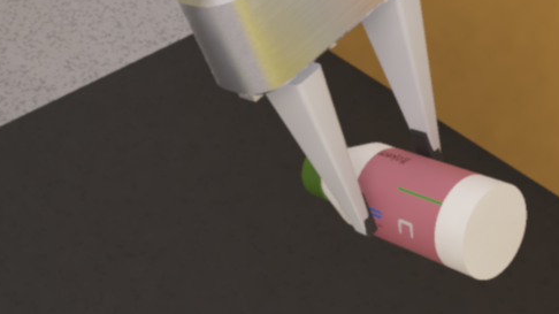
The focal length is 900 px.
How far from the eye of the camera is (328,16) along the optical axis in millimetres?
355

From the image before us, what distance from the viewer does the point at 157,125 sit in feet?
2.868

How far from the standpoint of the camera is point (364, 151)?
1.462 ft

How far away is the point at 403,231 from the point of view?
1.369ft

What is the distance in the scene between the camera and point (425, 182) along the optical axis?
1.351 ft
